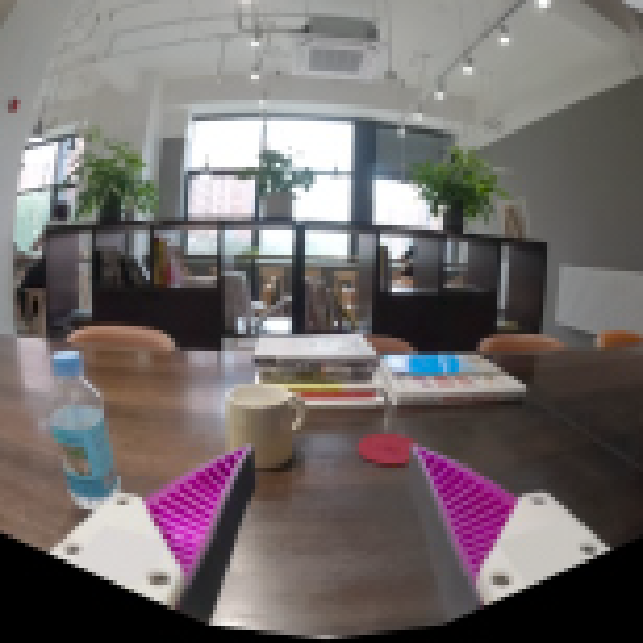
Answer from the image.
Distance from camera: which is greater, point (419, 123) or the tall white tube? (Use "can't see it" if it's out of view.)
can't see it

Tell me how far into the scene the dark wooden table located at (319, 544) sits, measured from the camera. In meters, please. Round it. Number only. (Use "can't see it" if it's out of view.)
0.30

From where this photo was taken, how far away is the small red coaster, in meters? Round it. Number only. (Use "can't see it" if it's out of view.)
0.49

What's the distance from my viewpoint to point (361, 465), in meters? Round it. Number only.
0.45

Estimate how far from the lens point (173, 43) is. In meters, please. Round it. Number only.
3.57

